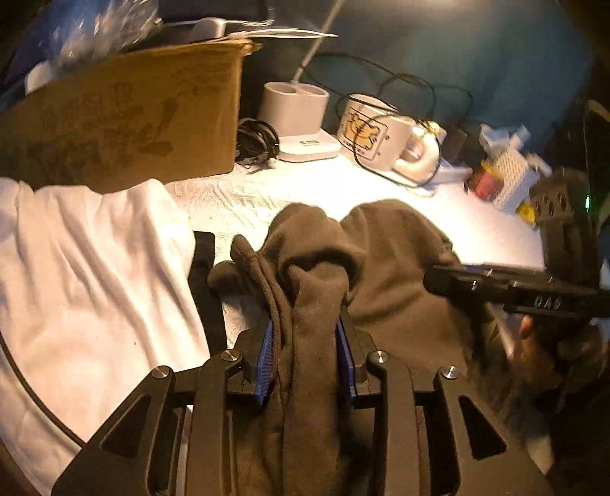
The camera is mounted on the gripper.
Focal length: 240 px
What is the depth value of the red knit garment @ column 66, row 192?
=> not in the image
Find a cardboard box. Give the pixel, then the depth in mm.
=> column 126, row 115, 112 mm
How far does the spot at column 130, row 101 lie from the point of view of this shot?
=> 106 mm
